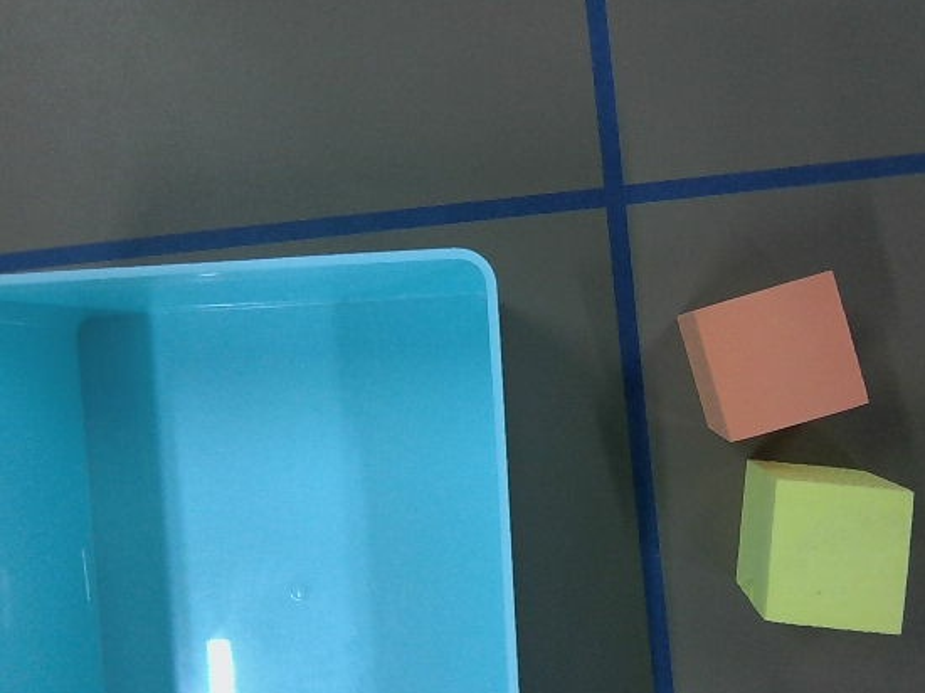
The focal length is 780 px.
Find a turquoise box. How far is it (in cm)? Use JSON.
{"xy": [253, 502], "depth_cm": 41.6}
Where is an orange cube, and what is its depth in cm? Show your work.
Position in the image: (774, 354)
Endpoints: (754, 292), (793, 427)
Size in pixels = sqrt((793 - 754)**2 + (427 - 292)**2) = 141 px
Physical size ~ 6.2 cm
Depth = focal length * physical size / size in pixels = 780 * 6.2 / 141 = 34.3 cm
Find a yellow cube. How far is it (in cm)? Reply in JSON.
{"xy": [824, 550], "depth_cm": 34.5}
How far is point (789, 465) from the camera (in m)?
0.398
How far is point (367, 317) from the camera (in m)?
0.409
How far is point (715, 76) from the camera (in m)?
0.396
